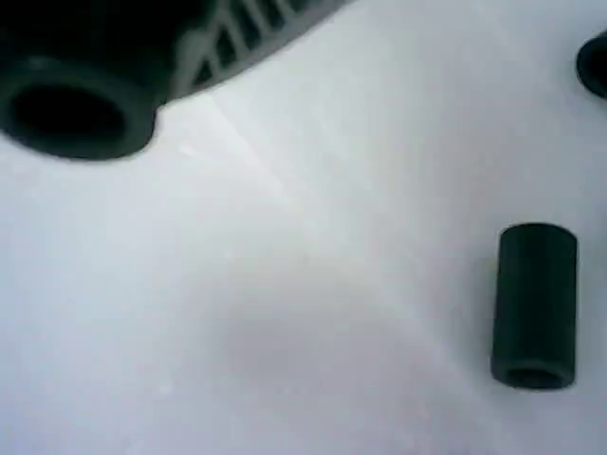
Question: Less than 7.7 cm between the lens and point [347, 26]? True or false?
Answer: False.

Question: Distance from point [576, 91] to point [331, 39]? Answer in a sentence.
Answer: The real-world distance between point [331, 39] and point [576, 91] is approximately 10.6 cm.

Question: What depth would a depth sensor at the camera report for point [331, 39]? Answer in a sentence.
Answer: The depth of point [331, 39] is 18.5 cm.

